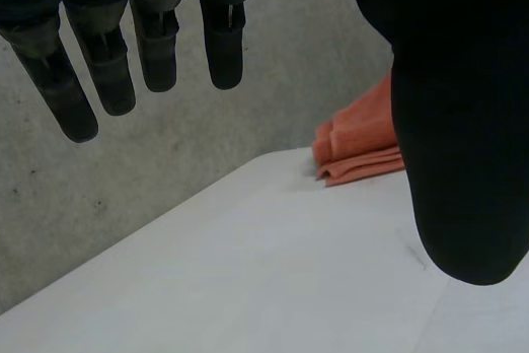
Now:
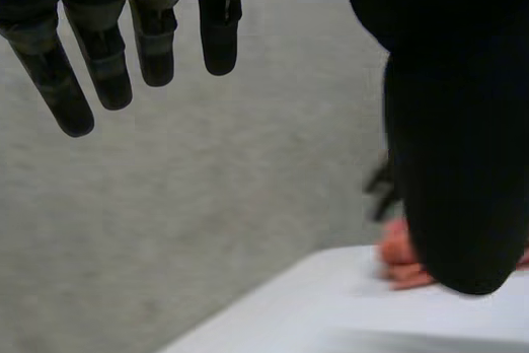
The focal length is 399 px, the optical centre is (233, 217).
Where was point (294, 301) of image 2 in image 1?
[239, 198]
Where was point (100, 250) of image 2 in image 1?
[45, 147]
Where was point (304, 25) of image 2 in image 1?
out of view
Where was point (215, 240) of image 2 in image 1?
[163, 141]
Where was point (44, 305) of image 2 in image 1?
out of view
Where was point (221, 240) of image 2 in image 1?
[169, 141]
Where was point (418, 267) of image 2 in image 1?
[352, 163]
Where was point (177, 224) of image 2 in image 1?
[124, 123]
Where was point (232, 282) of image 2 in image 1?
[180, 182]
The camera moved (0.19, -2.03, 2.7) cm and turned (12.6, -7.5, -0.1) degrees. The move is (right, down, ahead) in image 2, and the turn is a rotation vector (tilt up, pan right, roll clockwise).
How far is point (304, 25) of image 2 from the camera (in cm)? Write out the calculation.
Match in image 1: out of view, so can't triangulate
Depth by eye ≈ 104.7 cm
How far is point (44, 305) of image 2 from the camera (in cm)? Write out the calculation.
Match in image 1: out of view, so can't triangulate
Depth by eye ≈ 57.3 cm
